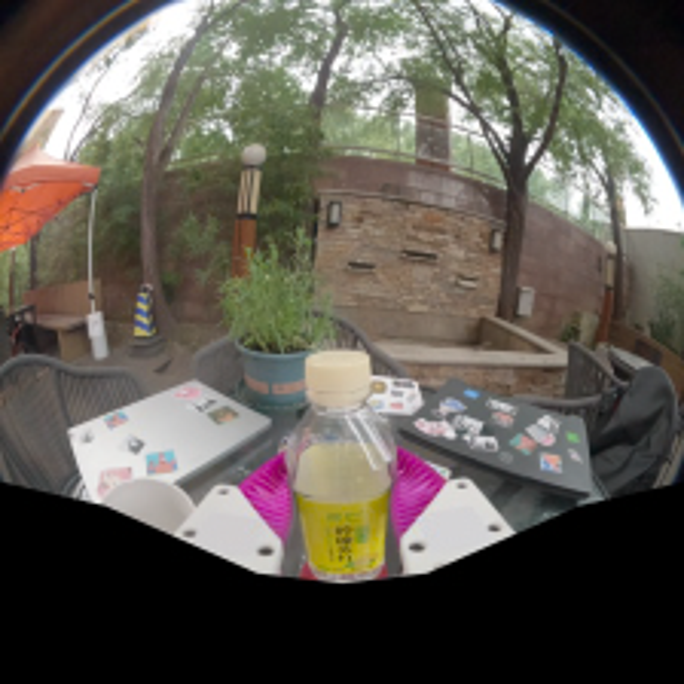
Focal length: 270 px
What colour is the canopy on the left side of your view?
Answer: The canopy is orange.
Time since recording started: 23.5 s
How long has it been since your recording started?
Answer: It has been 23.5 seconds since the recording started.
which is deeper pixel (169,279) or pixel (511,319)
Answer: pixel (511,319)
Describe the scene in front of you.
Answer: I'm at an outdoor table with a drink bottle held close in front of me, and there are two sticker-covered laptops and a potted plant on or near the table. Woven chairs stand around it, and behind them are trees and a wall with a stone-faced section. An orange canopy is visible off to the left.
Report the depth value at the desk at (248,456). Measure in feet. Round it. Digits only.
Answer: 1
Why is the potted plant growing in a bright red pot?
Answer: The plant's pot isn't bright red; it is mostly blue-grey with a brownish band.
